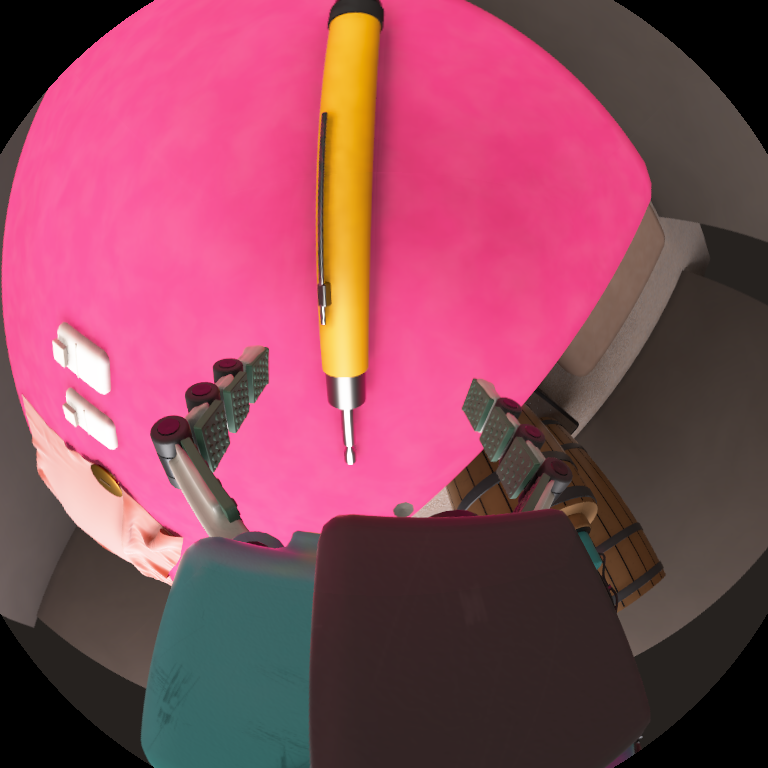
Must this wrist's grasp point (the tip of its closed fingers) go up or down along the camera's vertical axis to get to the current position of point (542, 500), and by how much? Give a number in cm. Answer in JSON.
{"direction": "down", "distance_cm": 4.2}

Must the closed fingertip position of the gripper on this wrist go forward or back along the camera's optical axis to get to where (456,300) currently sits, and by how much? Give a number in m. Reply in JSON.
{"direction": "forward", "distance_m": 0.047}

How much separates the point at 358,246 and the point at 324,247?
0.068 ft

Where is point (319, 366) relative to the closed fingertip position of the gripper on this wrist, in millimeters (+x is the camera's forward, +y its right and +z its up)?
(66, -46, 12)

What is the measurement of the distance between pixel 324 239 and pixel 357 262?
25mm

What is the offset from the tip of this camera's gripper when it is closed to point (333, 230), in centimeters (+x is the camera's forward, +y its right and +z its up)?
(-1.0, -2.3, 8.8)

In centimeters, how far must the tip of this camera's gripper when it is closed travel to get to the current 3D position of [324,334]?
5.5

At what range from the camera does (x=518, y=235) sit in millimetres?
171

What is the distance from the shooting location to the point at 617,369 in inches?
45.90

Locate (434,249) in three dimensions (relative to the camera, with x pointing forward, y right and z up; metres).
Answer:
(0.176, 0.037, 0.097)

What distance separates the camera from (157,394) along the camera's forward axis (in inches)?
8.47

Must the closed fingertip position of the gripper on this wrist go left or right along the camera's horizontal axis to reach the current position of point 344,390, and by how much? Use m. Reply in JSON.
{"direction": "left", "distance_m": 0.022}

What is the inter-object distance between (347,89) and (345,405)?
0.735ft

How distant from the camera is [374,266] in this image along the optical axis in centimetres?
18.0

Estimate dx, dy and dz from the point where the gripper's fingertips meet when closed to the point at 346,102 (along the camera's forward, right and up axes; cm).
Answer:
(-5.5, -1.5, 16.3)

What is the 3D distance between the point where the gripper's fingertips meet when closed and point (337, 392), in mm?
59

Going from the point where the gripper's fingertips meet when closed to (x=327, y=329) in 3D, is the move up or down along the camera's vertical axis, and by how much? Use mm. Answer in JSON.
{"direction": "up", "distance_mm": 34}

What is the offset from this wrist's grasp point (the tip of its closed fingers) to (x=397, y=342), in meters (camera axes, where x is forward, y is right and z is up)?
(0.061, 0.018, 0.030)

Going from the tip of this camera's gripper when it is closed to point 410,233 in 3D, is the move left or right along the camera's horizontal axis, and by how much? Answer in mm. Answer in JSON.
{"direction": "right", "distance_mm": 26}

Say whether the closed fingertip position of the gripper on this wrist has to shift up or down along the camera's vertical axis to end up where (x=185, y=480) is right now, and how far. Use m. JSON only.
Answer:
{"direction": "down", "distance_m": 0.031}
